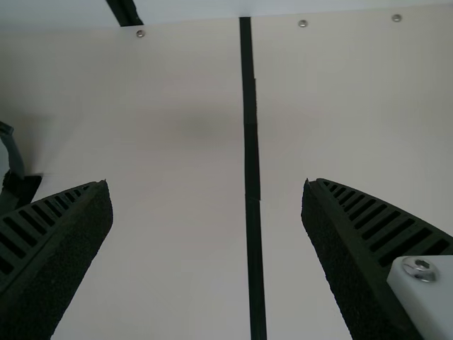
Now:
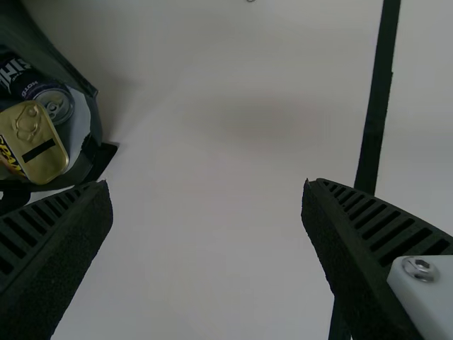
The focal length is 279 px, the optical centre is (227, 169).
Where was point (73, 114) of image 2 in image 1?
out of view
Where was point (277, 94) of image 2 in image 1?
[175, 107]
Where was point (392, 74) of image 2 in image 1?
[255, 79]
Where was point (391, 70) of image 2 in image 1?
[253, 77]
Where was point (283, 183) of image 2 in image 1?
[192, 174]
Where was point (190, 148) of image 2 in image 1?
[111, 163]
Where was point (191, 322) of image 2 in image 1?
[140, 305]
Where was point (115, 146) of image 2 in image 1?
[39, 177]
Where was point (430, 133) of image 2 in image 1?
[287, 116]
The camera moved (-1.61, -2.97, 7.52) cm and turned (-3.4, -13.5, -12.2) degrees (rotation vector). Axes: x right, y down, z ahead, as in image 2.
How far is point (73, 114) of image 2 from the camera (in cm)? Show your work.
In image 1: out of view, so can't triangulate
Depth ≈ 37.8 cm
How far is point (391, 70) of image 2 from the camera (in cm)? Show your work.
In image 1: (253, 77)
Lens distortion: small
Without the rotation = (253, 77) rotated by (3.4, 13.5, 12.2) degrees = (346, 68)
Disparity in x = 346 − 391 = -45 px
Pixels from centre = 346 − 227 = 119 px
Depth = (focal length × move right − pixels from centre × move ahead) ÷ disparity = (279 × (-1.61) − 119 × 7.52) ÷ (-45) = (-449.19 − 894.88) ÷ (-45) = -1344.07 ÷ (-45) = 29.9 cm
